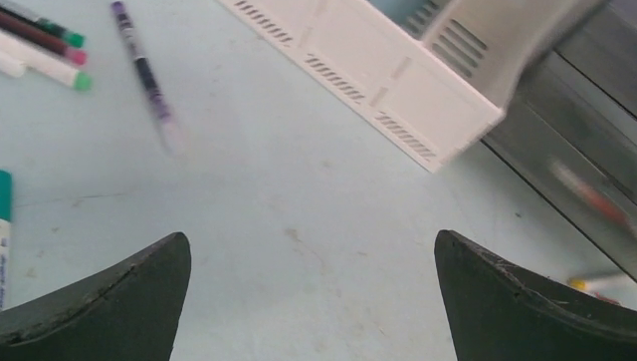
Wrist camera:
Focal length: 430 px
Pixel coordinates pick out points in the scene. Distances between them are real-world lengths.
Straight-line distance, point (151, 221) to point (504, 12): 18 inches.
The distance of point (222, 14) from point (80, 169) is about 8 inches.
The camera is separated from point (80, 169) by 10 inches.
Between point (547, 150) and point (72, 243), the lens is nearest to point (72, 243).
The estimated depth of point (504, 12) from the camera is 20 inches.
